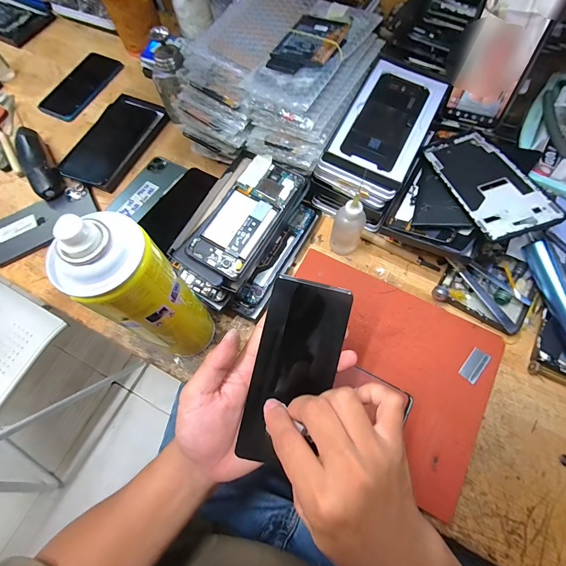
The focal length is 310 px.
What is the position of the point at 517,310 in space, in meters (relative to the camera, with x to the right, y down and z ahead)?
(0.274, 0.033, 0.368)

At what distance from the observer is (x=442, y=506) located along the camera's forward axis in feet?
0.998

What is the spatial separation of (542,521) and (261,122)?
50.4cm

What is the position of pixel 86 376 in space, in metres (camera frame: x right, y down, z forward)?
(-0.644, 0.306, 1.029)

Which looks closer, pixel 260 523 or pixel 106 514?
pixel 106 514

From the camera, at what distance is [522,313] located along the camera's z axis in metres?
0.365

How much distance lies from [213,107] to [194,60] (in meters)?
0.054

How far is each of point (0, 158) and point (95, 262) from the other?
46.4 centimetres

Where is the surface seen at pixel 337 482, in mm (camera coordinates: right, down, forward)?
(35, 127, 199)

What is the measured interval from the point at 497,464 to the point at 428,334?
0.141 m

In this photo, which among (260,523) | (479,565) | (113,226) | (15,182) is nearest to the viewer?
(113,226)

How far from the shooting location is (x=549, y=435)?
326mm

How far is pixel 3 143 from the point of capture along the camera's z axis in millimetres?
492

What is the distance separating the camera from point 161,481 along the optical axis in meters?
0.278

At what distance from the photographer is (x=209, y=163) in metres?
0.485

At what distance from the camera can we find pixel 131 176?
475 millimetres

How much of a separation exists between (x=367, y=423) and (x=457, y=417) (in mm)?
173

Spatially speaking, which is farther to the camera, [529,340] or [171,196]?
[171,196]

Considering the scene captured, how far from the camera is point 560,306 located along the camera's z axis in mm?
344

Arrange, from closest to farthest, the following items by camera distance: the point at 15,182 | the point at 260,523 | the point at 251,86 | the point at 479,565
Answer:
the point at 251,86 → the point at 260,523 → the point at 15,182 → the point at 479,565

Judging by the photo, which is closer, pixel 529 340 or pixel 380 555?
pixel 380 555

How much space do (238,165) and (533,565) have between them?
0.514m

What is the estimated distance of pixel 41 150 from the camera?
46.4cm
